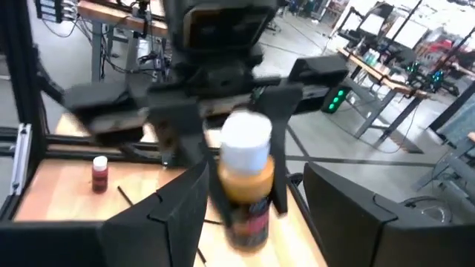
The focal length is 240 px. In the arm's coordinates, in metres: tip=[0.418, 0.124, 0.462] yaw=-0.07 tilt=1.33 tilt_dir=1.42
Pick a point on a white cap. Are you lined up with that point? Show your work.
White cap: at (246, 130)
Where the gripper would land if lowered straight down: (232, 224)
Offset right in the image ~ -0.007 m (as if seen from straight overhead; perspective puts the point's pixel right of the landing spot)
Offset up in the image ~ 0.025 m
Image right, in the arm's axes = (cos(yaw), sin(yaw)) = (cos(-0.07), sin(-0.07)) = (0.998, -0.070)
Image up, in the arm's axes = (-sin(yaw), cos(yaw)) = (0.070, 0.998)
Move = offset right * image right + offset up * image up = -0.007 * (0.998, -0.070) + 0.025 * (0.070, 0.998) = (-0.005, 0.025) m
New position = tip + move = (0.418, 0.124) + (-0.005, 0.025) = (0.413, 0.149) m
Length of the move = sqrt((-0.005)**2 + 0.025**2) = 0.025 m
Lined up (within 0.02 m)? 0.025 >= 0.02, so no
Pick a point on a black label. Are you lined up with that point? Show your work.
Black label: at (248, 233)
Where the gripper would land if lowered straight down: (232, 224)
Offset right in the image ~ 0.012 m
Offset up in the image ~ 0.002 m
Image right, in the arm's axes = (cos(yaw), sin(yaw)) = (cos(-0.07), sin(-0.07)) = (0.998, -0.070)
Image up, in the arm's axes = (-sin(yaw), cos(yaw)) = (0.070, 0.998)
Move = offset right * image right + offset up * image up = 0.012 * (0.998, -0.070) + 0.002 * (0.070, 0.998) = (0.012, 0.001) m
New position = tip + move = (0.418, 0.124) + (0.012, 0.001) = (0.430, 0.125) m
Length of the move = sqrt(0.012**2 + 0.001**2) = 0.012 m
Lined up (within 0.02 m)? 0.012 < 0.02, so yes
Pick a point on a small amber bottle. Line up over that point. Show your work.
Small amber bottle: at (246, 162)
Where the gripper would land if lowered straight down: (232, 224)
Offset right in the image ~ -0.004 m
Offset up in the image ~ 0.012 m
Image right, in the arm's axes = (cos(yaw), sin(yaw)) = (cos(-0.07), sin(-0.07)) = (0.998, -0.070)
Image up, in the arm's axes = (-sin(yaw), cos(yaw)) = (0.070, 0.998)
Move = offset right * image right + offset up * image up = -0.004 * (0.998, -0.070) + 0.012 * (0.070, 0.998) = (-0.003, 0.012) m
New position = tip + move = (0.418, 0.124) + (-0.003, 0.012) = (0.415, 0.136) m
Length of the move = sqrt((-0.003)**2 + 0.012**2) = 0.012 m
Lined up before moving (within 0.02 m)? 0.012 < 0.02, so yes
